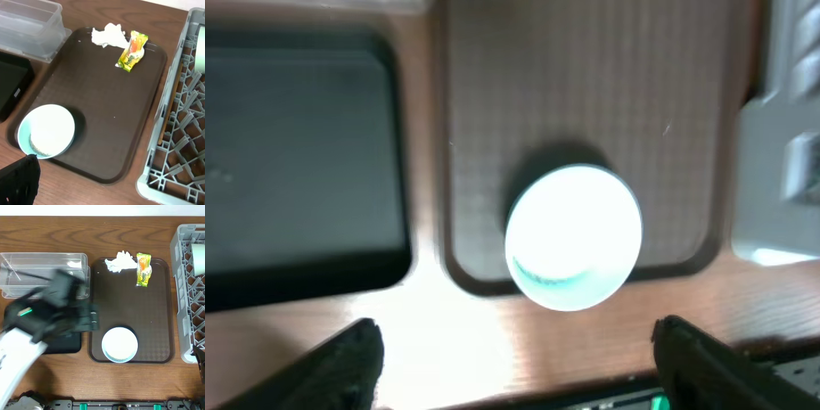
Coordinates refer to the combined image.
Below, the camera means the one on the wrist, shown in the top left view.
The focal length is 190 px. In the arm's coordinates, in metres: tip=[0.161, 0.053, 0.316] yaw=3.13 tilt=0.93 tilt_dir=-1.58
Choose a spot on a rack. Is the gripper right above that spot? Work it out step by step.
Rack: pixel (185, 165)
Going straight down, the gripper lands at: (127, 194)
Gap right in the image ≈ 0.123 m
Gap up in the image ≈ 0.056 m
Image right, in the arm's axes = (cos(yaw), sin(yaw)) = (cos(3.13), sin(3.13)) = (-1.000, 0.012)
Image up, in the arm's axes = (-sin(yaw), cos(yaw)) = (-0.012, -1.000)
Move = gap right * image right + gap up * image up = 0.123 * (-1.000, 0.012) + 0.056 * (-0.012, -1.000) = (-0.124, -0.055) m
Goal = tip + move = (0.161, 0.053) + (-0.124, -0.055) = (0.037, -0.002) m
Length of the move = sqrt((-0.124)^2 + (-0.055)^2) = 0.136 m
Lined up (within 0.02 m)? 0.136 >= 0.02, so no
